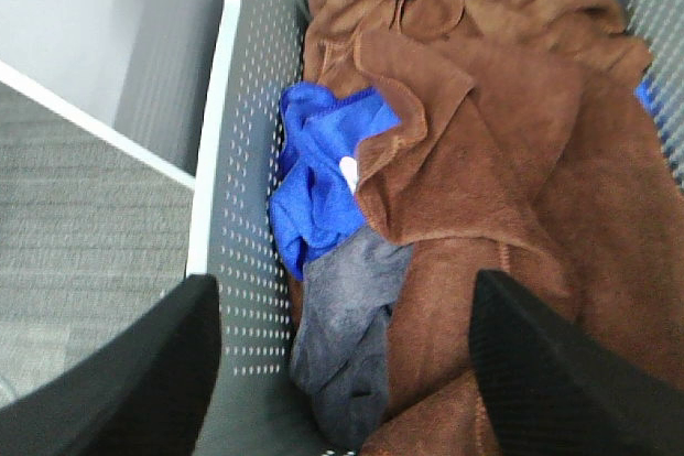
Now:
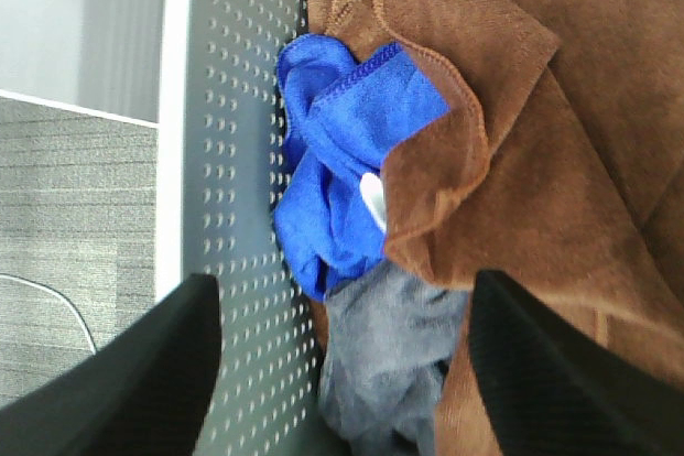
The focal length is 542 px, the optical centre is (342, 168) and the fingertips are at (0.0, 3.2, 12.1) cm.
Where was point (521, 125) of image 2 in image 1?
[450, 131]
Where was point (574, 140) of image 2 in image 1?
[484, 140]
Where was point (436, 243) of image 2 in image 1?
[391, 208]
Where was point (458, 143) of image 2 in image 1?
[408, 133]
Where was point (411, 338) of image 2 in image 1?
[370, 285]
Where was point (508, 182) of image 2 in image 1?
[441, 167]
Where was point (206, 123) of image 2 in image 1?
[233, 130]
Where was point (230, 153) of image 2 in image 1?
[245, 158]
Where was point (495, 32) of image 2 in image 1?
[434, 74]
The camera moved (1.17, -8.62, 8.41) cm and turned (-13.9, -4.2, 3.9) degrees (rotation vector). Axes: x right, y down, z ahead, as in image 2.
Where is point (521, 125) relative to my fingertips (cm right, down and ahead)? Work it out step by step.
Match in image 1: (450, 131)
Lens distortion: small
Corrected for the turn = (450, 131) rotated by (13.9, 4.2, -3.9) degrees = (491, -17)
Shift in y = -17 - 125 = -142 px
Pixels from centre = -17 - 168 = -185 px
Depth = (focal length * move down - pixels from centre * move ahead) / shift = (542 * (-8.62) - (-185) * 8.41) / (-142) = (-4672.04 - (-1555.85)) / (-142) = -3116.19 / (-142) = 21.9 cm
Right of the camera = (x - centre x) * depth / focal length = (521 - 342) * 21.9 / 542 = 7.2 cm
Down from the camera = (y - centre y) * depth / focal length = (125 - 168) * 21.9 / 542 = -1.7 cm
Offset = (right, down, depth) - fingertips = (7.2, -1.7, 21.9) - (0.0, 3.2, 12.1) = (7.2, -4.9, 9.8) cm
If I closed now, would that point be between the fingertips? no
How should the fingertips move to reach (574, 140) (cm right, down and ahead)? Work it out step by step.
Match in image 1: (484, 140)
Lens distortion: small
Corrected for the turn = (484, 140) rotated by (13.9, 4.2, -3.9) degrees = (528, -10)
Shift in y = -10 - 140 = -150 px
Pixels from centre = -10 - 168 = -178 px
Depth = (focal length * move down - pixels from centre * move ahead) / shift = (542 * (-8.62) - (-178) * 8.41) / (-150) = (-4672.04 - (-1496.98)) / (-150) = -3175.06 / (-150) = 21.2 cm
Right of the camera = (x - centre x) * depth / focal length = (574 - 342) * 21.2 / 542 = 9.1 cm
Down from the camera = (y - centre y) * depth / focal length = (140 - 168) * 21.2 / 542 = -1.1 cm
Offset = (right, down, depth) - fingertips = (9.1, -1.1, 21.2) - (0.0, 3.2, 12.1) = (9.1, -4.3, 9.1) cm
If I closed now, would that point be between the fingertips? no
